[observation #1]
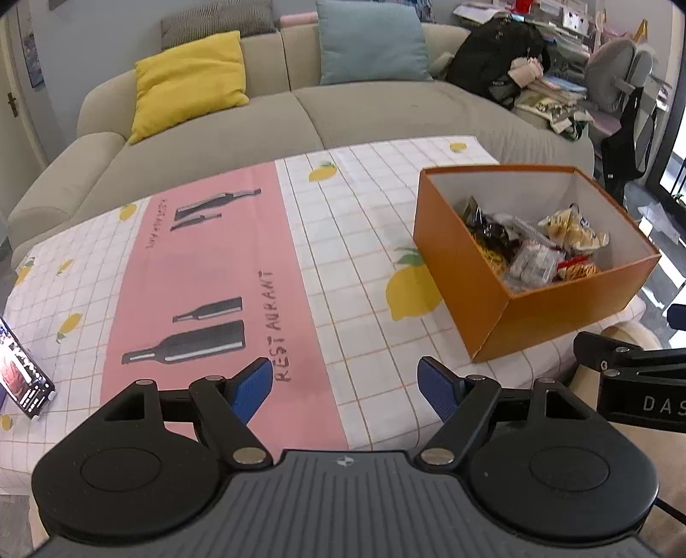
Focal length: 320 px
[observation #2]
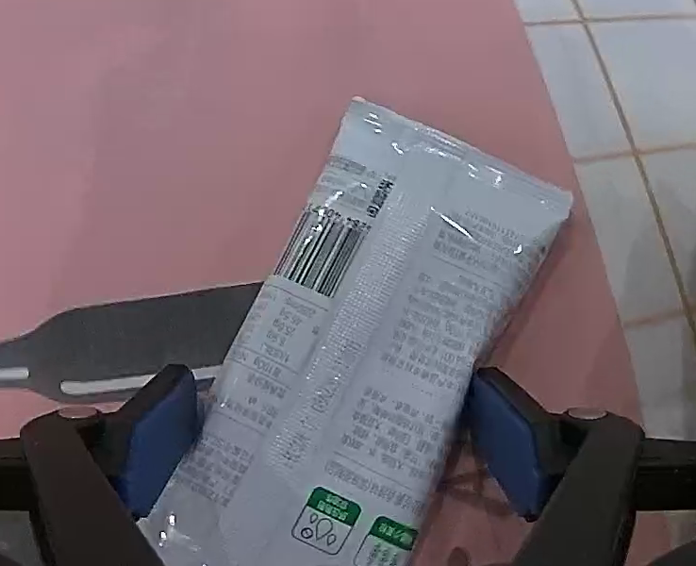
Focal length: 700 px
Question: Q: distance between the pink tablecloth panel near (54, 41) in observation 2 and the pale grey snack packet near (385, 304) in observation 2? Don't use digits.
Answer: five inches

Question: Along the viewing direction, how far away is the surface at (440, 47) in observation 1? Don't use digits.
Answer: forty-one inches

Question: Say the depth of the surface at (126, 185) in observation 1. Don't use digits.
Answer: twenty-six inches

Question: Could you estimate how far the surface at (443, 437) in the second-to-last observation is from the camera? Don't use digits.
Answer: three inches

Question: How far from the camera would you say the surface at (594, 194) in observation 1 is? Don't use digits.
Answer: fourteen inches

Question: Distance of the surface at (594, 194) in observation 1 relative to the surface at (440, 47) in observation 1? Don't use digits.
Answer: forty-three inches

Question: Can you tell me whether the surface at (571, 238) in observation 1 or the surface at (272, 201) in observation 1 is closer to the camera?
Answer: the surface at (571, 238) in observation 1

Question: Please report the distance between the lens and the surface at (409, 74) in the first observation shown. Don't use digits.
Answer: forty inches

